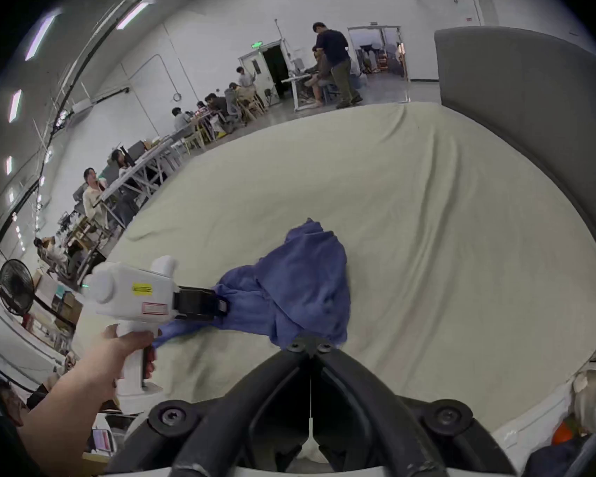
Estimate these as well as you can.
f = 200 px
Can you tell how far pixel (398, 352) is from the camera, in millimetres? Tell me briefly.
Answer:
Approximately 207 millimetres.
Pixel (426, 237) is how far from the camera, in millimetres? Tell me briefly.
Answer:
Around 303 millimetres.
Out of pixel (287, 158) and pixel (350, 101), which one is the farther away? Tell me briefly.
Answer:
That's pixel (350, 101).
